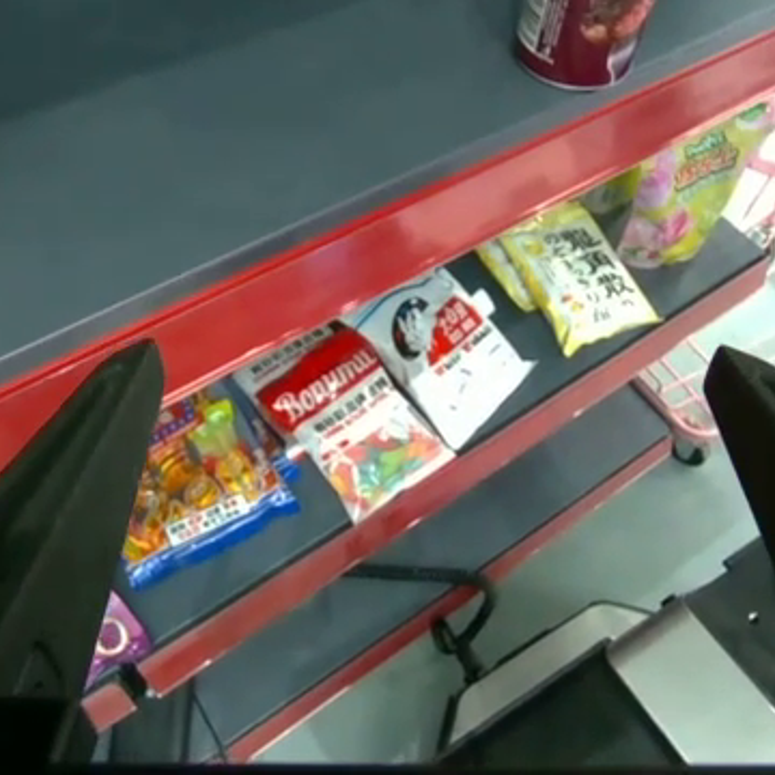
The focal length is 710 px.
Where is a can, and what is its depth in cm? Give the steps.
Location: (575, 33)
Opposite edges: (515, 45), (636, 45)
Apparent span = 636 − 515 = 121 px
Actual span ≈ 6.2 cm
Depth = focal length × actual span / apparent span = 710 × 6.2 / 121 = 36.4 cm
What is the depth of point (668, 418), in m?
1.24
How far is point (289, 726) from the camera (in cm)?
102.2
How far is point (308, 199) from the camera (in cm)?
32.6
